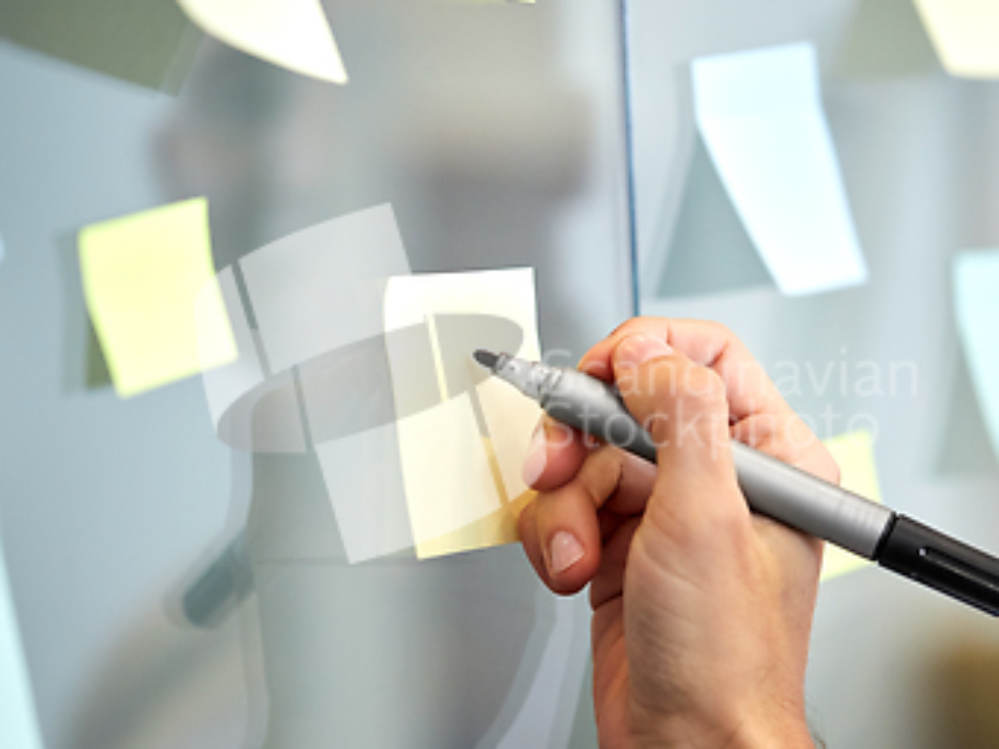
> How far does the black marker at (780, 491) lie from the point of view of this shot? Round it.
Around 21 cm.
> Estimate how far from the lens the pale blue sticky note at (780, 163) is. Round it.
The depth is 27 cm.
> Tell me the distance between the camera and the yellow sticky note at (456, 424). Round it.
Approximately 24 cm.
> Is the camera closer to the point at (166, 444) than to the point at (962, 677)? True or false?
true
